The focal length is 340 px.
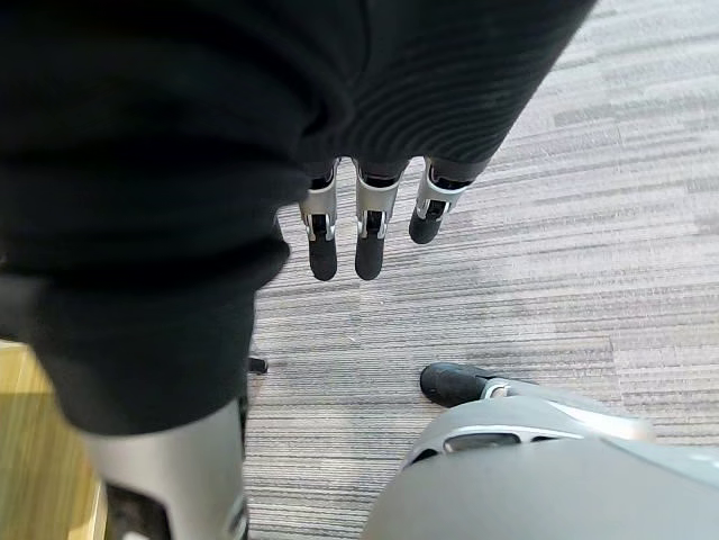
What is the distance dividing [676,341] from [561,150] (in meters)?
0.34

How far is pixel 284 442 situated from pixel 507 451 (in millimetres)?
535

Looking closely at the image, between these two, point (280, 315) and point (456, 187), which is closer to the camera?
point (456, 187)

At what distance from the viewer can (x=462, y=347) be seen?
53.7 cm

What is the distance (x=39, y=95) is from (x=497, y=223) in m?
0.61

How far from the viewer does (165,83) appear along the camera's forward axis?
37 mm

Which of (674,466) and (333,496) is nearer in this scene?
(674,466)

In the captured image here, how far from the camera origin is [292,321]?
25.19 inches

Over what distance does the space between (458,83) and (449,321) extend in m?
0.52

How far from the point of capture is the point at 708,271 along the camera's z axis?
0.46 metres

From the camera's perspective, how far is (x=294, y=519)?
1.782ft

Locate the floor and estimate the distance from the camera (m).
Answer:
[584, 248], 0.521 m

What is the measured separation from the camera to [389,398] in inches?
21.63

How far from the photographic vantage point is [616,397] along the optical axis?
1.502 feet

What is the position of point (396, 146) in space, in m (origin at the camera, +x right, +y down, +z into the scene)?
(0.011, -0.032, 0.081)

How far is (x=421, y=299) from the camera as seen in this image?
1.893 feet

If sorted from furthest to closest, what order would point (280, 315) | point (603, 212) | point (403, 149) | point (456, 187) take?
point (280, 315) → point (603, 212) → point (456, 187) → point (403, 149)

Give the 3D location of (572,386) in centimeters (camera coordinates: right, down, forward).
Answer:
(31.4, 14.8, 47.7)
